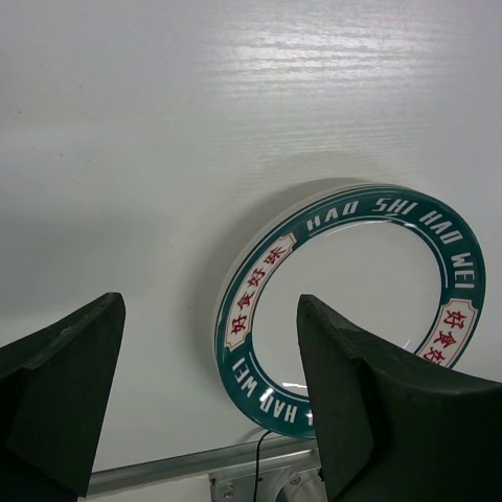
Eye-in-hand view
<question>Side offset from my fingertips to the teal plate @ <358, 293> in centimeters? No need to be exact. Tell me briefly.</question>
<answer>Something like 10 centimeters right.</answer>
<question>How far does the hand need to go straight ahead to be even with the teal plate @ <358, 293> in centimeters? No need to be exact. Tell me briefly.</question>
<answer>Approximately 8 centimeters.</answer>
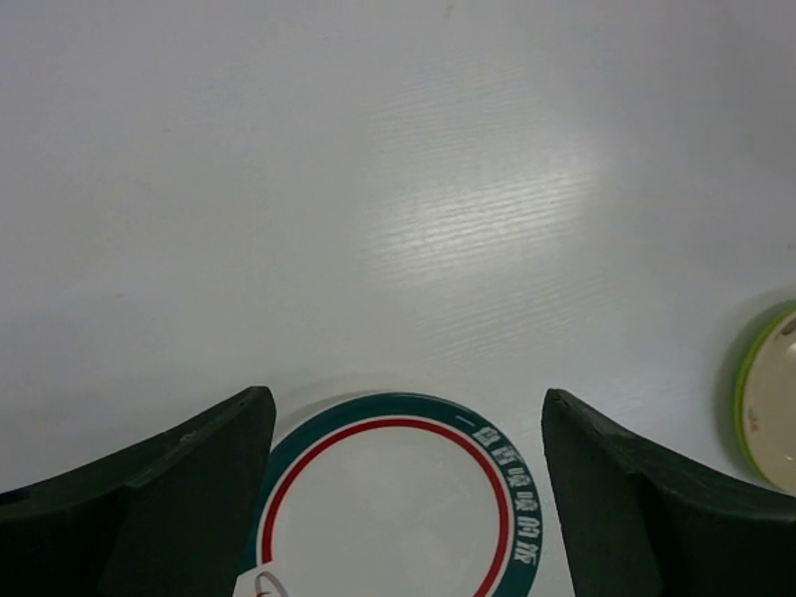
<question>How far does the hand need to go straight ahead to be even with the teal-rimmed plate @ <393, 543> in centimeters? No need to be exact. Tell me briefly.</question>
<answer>Approximately 3 centimeters.</answer>
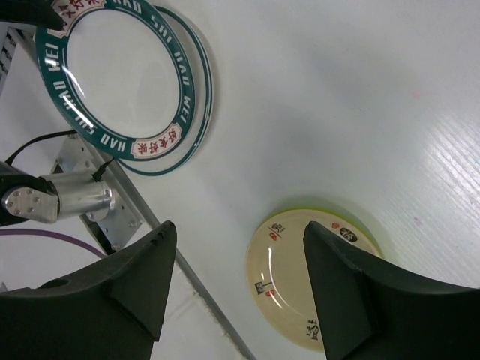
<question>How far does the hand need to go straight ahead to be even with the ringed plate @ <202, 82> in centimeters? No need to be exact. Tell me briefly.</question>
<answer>Approximately 23 centimeters.</answer>
